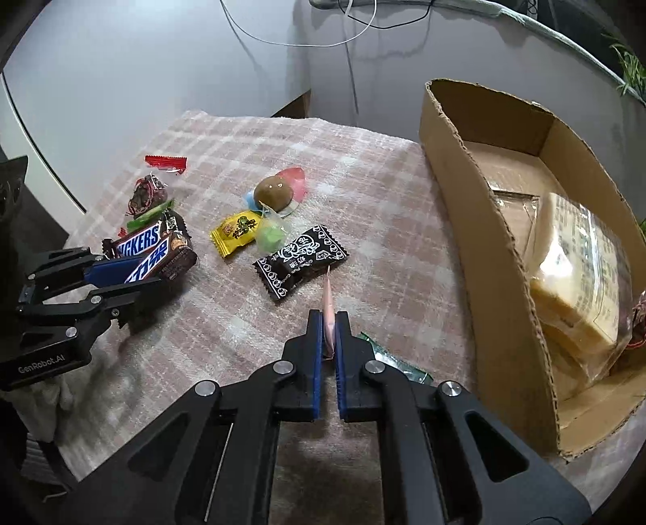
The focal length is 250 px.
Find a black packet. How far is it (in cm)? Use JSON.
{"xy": [306, 257], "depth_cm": 13.8}
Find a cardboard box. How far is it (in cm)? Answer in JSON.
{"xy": [485, 141], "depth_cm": 19.4}
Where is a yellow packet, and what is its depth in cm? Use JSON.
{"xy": [236, 230], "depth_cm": 15.3}
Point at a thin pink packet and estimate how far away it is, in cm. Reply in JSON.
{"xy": [328, 307], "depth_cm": 12.5}
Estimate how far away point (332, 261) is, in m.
0.140
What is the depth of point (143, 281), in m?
0.116
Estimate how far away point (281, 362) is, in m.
0.080
